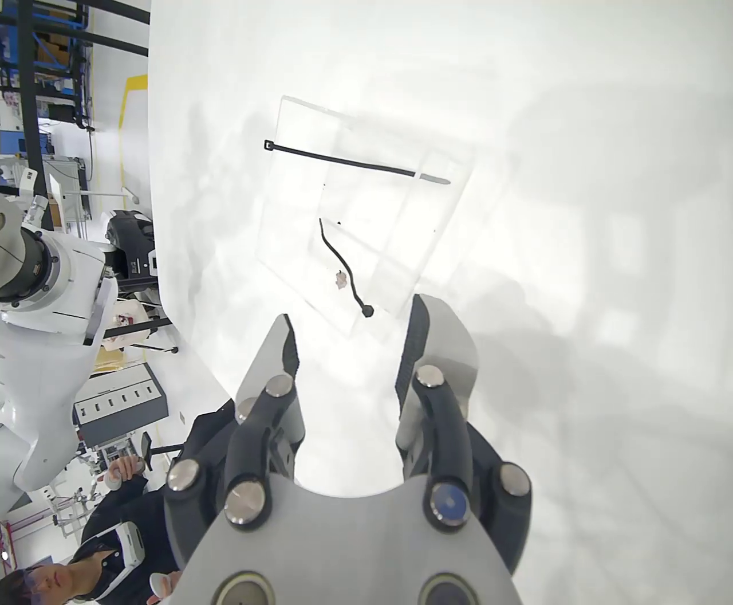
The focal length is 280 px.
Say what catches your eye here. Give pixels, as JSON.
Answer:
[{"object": "straight black zip tie", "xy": [354, 163]}, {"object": "curved black zip tie", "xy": [368, 311]}, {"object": "thin transparent plastic sheet", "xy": [400, 228]}]

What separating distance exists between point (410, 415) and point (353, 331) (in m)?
0.121

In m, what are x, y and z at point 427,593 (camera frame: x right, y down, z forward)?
(0.012, 0.048, 0.044)

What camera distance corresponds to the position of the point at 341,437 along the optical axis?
234mm

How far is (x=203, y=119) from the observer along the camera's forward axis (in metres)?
0.276

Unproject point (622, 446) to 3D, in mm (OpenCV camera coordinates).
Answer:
(112, 59, 108)

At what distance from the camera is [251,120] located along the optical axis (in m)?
0.226

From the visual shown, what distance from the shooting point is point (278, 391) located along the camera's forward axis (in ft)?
0.275

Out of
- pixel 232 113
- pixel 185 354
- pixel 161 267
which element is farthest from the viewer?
pixel 185 354

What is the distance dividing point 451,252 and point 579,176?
2.40 inches

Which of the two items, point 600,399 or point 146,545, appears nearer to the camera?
point 600,399

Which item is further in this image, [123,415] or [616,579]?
[123,415]

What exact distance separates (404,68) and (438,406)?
163 mm

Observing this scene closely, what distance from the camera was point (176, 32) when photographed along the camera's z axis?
0.920 ft

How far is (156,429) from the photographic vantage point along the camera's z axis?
2.759 meters

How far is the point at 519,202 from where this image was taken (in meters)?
0.117

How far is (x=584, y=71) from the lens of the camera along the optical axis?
9.2 centimetres

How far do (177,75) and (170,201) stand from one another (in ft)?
0.505
